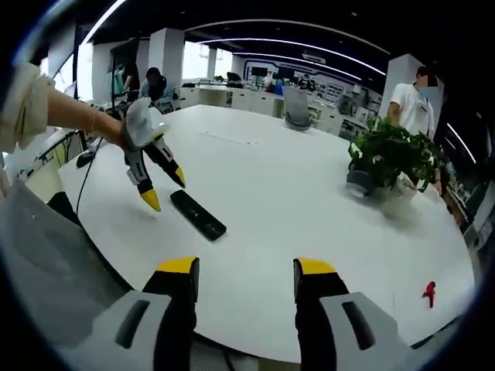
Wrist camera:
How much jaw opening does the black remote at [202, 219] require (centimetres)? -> 3.8 centimetres
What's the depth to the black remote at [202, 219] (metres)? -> 0.305 metres
